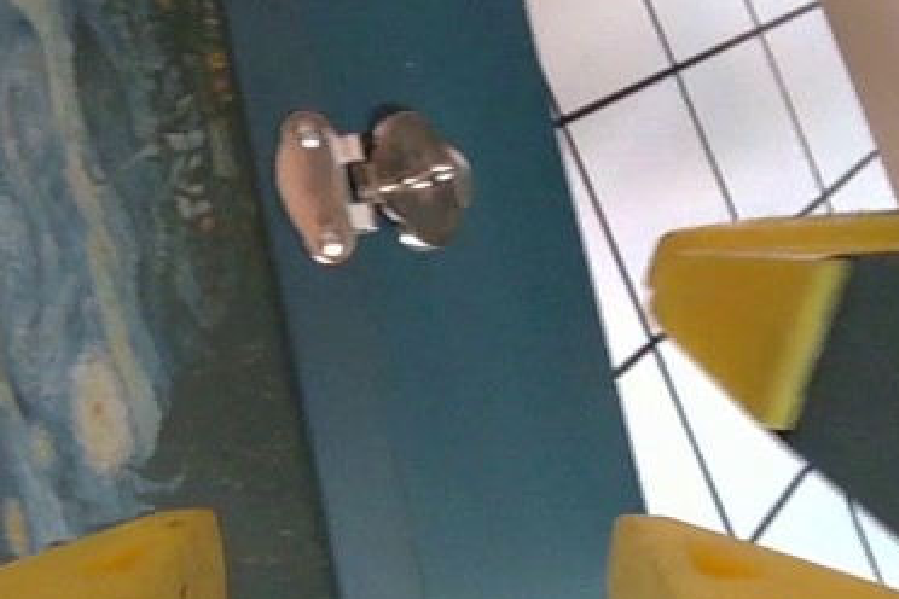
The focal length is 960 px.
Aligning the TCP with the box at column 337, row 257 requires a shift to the left.
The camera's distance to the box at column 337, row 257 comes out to 139 millimeters.
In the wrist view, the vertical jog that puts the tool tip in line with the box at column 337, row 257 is 5 millimeters up.
